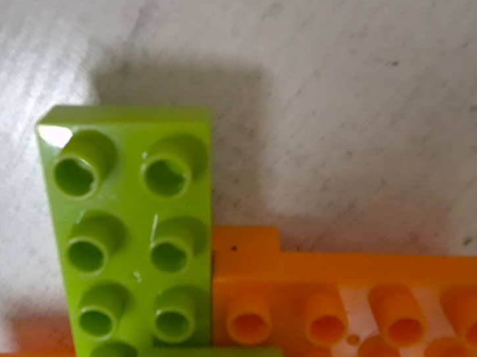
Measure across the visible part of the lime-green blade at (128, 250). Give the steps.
True span ≈ 3.0 cm
Edges: (57, 251), (210, 249)
Apparent span = √((210 − 57)² + (251 − 249)²) = 153 px
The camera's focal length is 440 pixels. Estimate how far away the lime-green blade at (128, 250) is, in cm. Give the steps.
Depth = focal length × true span ÷ apparent span = 440 × 3.0 ÷ 153 = 8.6 cm
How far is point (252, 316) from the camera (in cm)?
9.9
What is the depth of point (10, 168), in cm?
10.6
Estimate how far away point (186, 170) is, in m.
0.080
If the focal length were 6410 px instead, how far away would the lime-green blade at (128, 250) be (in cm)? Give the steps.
Depth = focal length × true span ÷ apparent span = 6410 × 3.0 ÷ 153 = 125.7 cm
